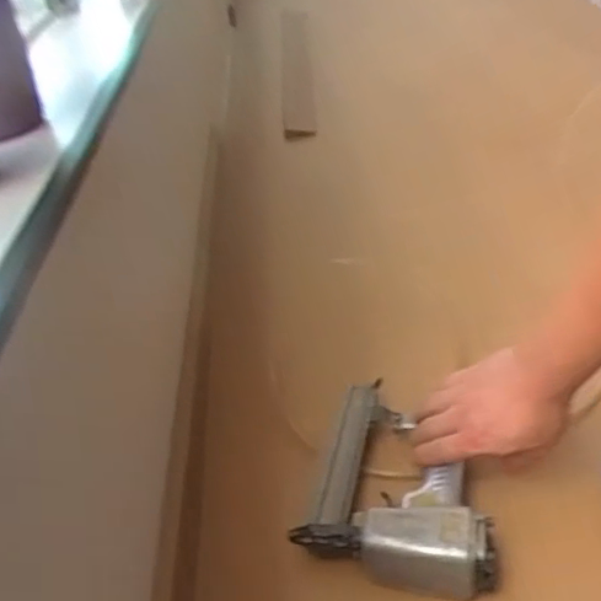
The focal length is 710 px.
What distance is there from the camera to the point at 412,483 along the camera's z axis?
0.69m

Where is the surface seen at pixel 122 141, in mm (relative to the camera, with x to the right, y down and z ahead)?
(-316, -281, 1277)

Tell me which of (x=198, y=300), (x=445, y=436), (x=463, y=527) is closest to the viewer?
(x=463, y=527)

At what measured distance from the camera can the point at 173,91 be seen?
4.931 ft

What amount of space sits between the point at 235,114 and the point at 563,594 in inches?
52.93

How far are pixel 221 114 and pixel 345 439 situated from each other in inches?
44.16

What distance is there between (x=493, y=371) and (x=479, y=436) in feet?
0.19

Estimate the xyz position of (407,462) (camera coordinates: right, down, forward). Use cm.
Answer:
(10.6, 16.1, 70.0)

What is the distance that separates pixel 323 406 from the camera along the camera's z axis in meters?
1.51

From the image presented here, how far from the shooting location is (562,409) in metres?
0.57

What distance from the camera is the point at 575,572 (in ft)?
2.00

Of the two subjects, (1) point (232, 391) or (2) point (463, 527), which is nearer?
(2) point (463, 527)

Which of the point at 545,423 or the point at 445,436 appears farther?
the point at 445,436

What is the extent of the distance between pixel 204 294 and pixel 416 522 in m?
0.89

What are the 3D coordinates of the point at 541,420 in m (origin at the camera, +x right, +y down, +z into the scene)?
(0.197, 0.099, 0.576)

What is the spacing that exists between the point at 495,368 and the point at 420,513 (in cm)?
14.0

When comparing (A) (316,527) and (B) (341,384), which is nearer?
(A) (316,527)

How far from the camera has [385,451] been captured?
2.335ft

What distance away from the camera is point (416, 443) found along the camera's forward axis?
0.66m

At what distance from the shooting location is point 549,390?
55.6cm

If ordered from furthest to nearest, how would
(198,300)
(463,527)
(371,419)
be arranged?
(198,300)
(371,419)
(463,527)

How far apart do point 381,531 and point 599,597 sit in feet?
0.66

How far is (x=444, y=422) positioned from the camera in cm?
64.6
